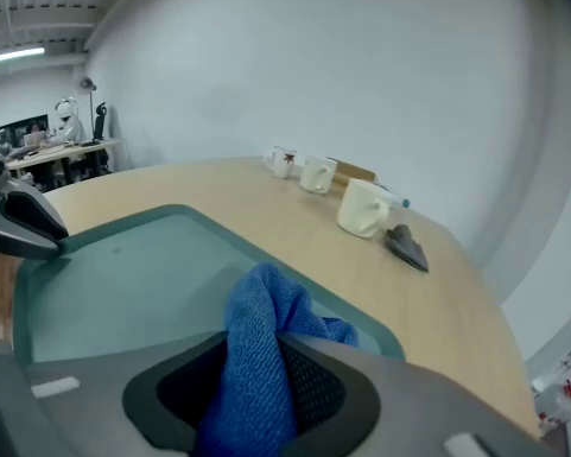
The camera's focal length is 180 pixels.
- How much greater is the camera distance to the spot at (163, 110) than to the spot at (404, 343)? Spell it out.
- one hundred two centimetres
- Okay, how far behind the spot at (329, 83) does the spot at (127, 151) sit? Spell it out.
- eighty-six centimetres
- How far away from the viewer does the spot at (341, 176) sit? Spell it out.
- sixty-five centimetres
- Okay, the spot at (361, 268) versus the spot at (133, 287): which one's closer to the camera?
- the spot at (133, 287)
